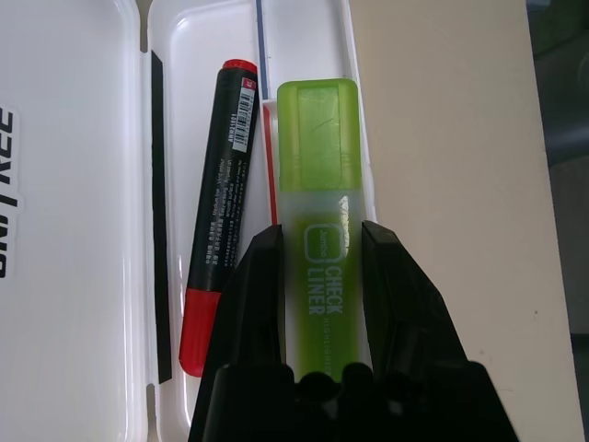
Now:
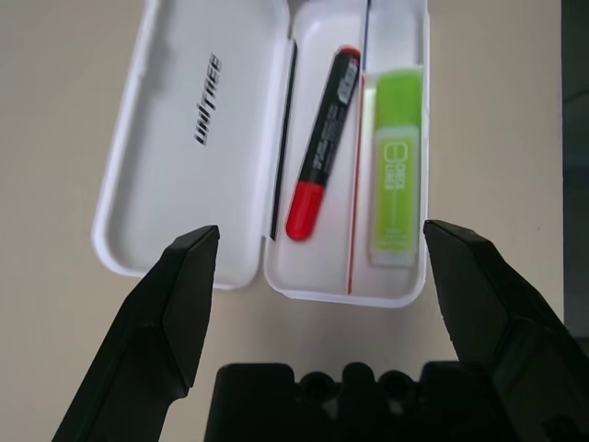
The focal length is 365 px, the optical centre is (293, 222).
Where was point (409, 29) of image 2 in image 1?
[323, 22]
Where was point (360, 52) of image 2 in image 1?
[255, 65]
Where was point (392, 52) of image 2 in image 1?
[302, 60]
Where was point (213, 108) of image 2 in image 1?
[16, 204]
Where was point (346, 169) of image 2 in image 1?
hidden
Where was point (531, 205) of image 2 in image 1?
[520, 283]
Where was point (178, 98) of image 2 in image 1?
out of view
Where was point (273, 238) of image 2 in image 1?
[167, 377]
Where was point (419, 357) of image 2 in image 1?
out of view
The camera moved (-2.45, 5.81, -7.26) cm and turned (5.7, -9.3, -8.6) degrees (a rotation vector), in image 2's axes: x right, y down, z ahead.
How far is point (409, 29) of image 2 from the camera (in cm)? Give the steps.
Match in image 1: (323, 22)
Lens distortion: small
Corrected for the turn = (323, 22) rotated by (-5.7, 9.3, 8.6) degrees = (408, 72)
Shift in y = 72 - 29 = 43 px
Pixels from centre = 72 - 222 = -150 px
Depth = (focal length * move down - pixels from centre * move ahead) / shift = (365 * 5.81 - (-150) * (-7.26)) / 43 = (2120.65 - 1089) / 43 = 1031.65 / 43 = 24.0 cm
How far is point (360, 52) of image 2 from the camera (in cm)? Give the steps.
Match in image 1: (255, 65)
Lens distortion: small
Corrected for the turn = (255, 65) rotated by (-5.7, 9.3, 8.6) degrees = (335, 107)
Shift in y = 107 - 52 = 55 px
Pixels from centre = 107 - 222 = -115 px
Depth = (focal length * move down - pixels from centre * move ahead) / shift = (365 * 5.81 - (-115) * (-7.26)) / 55 = (2120.65 - 834.9) / 55 = 1285.75 / 55 = 23.4 cm
